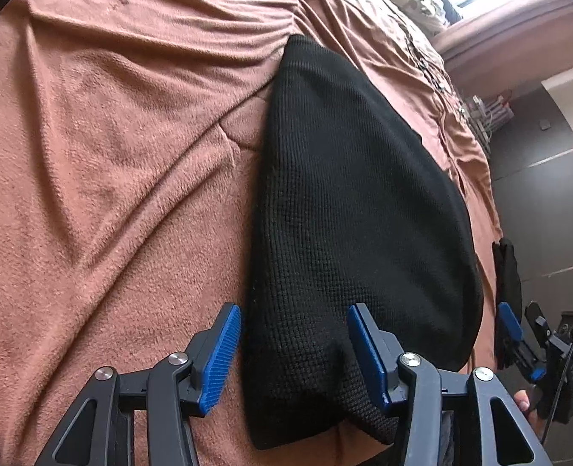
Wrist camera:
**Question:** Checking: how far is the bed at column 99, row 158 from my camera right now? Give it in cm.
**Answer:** Roughly 10.6 centimetres.

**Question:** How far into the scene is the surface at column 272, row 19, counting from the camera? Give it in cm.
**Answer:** About 23.4 centimetres from the camera.

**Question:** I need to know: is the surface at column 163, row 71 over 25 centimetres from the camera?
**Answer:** No

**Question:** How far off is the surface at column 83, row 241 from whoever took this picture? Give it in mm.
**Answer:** It's about 94 millimetres away.

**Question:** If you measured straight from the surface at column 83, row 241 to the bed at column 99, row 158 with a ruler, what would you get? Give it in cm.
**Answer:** I'd say 4.5 centimetres.

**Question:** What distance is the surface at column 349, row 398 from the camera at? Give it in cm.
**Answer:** About 11.3 centimetres.

